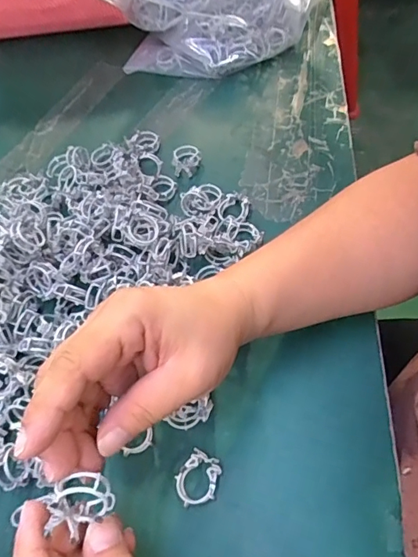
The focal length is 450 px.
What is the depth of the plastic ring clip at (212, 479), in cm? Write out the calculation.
Edges: (195, 447), (195, 505)
Real size ≈ 3.7 cm
Apparent size = 505 - 447 = 58 px
Depth = focal length · real size / apparent size = 450 · 3.7 / 58 = 28.7 cm
